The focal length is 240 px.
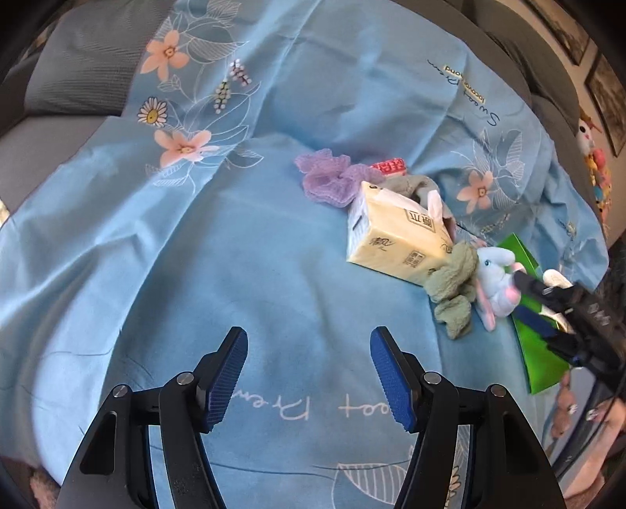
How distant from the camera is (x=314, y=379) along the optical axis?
152 millimetres

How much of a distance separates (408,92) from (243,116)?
0.260 metres

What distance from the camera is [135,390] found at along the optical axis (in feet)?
0.335

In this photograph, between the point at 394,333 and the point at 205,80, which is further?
the point at 205,80

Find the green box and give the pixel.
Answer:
[542, 368]

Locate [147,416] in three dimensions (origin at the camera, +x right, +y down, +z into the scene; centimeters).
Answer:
(-5.6, 5.1, 5.7)

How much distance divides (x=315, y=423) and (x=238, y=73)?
436 mm

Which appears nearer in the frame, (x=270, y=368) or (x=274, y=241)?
(x=270, y=368)

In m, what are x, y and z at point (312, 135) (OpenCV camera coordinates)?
(0.004, -0.208, 0.340)

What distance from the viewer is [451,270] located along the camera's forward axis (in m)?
0.199

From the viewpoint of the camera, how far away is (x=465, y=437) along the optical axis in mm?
146

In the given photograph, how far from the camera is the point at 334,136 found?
13.12 inches

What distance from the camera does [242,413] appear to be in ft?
0.400

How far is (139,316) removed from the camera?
0.420ft

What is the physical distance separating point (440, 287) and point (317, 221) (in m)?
0.144

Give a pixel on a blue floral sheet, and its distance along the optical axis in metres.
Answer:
[274,243], 0.216 metres

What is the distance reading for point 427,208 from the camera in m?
0.264

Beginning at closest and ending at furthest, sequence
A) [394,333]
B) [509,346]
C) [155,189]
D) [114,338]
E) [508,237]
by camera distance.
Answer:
[114,338], [394,333], [155,189], [509,346], [508,237]

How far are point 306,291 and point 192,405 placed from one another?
0.139 meters
